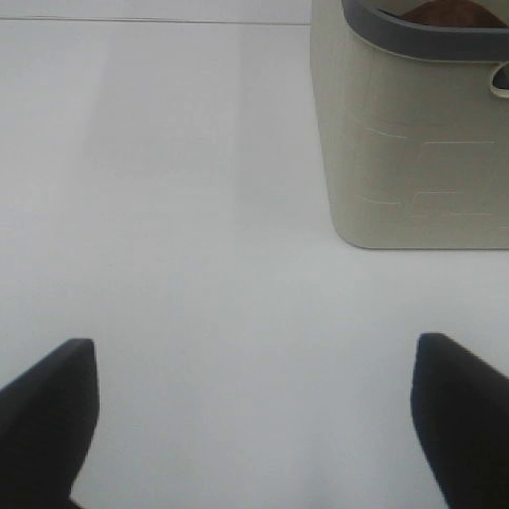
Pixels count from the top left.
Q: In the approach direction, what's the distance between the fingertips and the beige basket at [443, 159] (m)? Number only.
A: 0.248
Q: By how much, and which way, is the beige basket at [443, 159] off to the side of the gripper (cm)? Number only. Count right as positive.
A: 13.3
